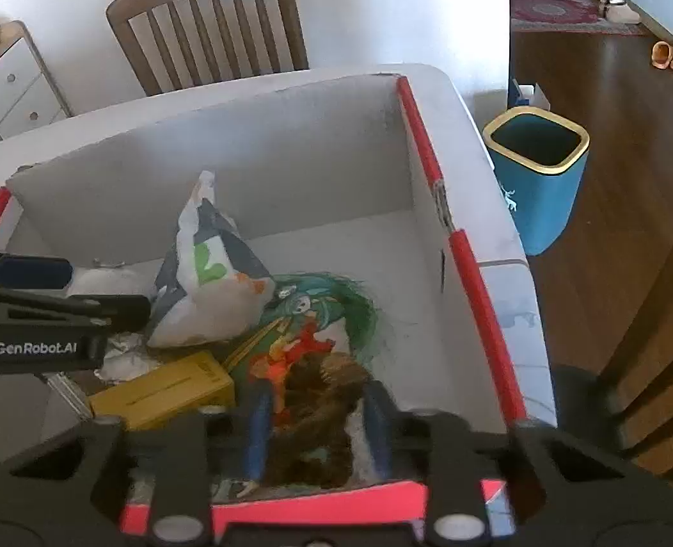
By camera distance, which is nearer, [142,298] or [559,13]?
[142,298]

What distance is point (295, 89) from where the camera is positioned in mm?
255

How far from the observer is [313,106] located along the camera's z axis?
0.863ft

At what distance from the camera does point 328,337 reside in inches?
9.01

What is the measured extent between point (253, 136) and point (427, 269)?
0.437 feet

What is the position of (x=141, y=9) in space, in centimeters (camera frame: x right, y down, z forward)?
(-45.6, -62.7, 93.1)

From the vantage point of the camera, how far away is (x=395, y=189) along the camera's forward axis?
12.32 inches

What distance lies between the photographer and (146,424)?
20.2 cm

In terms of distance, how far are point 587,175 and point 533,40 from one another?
990mm

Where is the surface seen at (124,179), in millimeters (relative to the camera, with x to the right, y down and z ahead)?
(-139, -62, 288)

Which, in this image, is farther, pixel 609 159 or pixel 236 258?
pixel 609 159

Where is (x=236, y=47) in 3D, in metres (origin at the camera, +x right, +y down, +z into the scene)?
(-0.245, -0.564, 1.072)

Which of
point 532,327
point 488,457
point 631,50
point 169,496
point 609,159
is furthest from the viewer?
point 631,50

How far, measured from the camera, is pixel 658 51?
171.1 centimetres

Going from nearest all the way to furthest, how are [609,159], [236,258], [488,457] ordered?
[488,457]
[236,258]
[609,159]

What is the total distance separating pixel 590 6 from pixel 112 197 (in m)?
2.812

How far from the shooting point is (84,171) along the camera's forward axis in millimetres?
278

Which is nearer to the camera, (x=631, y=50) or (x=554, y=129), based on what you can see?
(x=554, y=129)

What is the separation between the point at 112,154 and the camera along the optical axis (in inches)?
10.77

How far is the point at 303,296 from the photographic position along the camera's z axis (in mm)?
248

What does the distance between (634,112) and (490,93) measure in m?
0.792

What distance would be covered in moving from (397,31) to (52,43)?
3.150 ft

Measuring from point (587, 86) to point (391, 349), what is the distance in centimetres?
189.6
